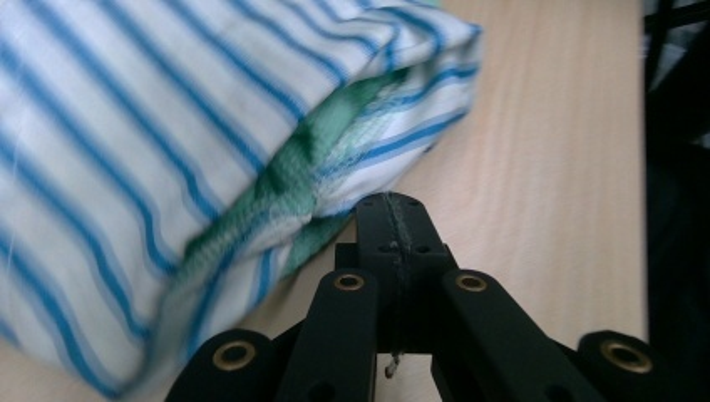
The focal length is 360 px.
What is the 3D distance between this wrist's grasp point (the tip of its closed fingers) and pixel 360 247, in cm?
3.6

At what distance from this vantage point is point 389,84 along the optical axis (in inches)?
3.84

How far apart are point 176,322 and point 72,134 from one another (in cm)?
5.4

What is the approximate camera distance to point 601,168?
5.61 inches

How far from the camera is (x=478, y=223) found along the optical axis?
0.126m

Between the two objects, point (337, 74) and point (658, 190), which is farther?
point (658, 190)

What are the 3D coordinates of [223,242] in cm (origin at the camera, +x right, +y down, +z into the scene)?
(-3.6, 1.1, 10.1)

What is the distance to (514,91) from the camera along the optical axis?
0.148m

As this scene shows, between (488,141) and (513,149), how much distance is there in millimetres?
10

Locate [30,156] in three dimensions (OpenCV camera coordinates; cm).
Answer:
(-7.7, -1.1, 8.5)

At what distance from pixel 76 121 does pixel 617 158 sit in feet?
0.601

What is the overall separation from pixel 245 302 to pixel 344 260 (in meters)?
0.039

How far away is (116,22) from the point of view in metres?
0.097

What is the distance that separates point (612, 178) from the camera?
0.142 meters

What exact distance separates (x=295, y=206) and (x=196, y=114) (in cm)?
3.6

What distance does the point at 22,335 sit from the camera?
0.086 m

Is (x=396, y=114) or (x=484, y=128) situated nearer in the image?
(x=396, y=114)

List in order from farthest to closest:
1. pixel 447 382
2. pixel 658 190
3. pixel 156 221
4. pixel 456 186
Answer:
pixel 658 190, pixel 456 186, pixel 156 221, pixel 447 382

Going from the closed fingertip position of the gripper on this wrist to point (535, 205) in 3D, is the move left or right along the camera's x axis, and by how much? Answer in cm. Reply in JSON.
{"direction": "right", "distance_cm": 5.6}

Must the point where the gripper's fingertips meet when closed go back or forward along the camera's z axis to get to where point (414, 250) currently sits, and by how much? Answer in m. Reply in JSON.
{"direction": "back", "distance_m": 0.037}

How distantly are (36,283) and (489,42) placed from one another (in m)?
0.173

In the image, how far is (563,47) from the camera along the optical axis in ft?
0.528

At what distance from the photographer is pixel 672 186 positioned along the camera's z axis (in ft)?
0.845

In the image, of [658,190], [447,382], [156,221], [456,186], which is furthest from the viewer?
[658,190]

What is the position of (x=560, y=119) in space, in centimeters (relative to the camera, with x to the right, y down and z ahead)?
(8.3, -3.3, 14.7)

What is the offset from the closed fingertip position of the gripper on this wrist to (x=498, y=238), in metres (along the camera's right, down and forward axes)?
(0.040, 0.005, 0.011)

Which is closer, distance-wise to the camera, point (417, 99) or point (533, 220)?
point (417, 99)
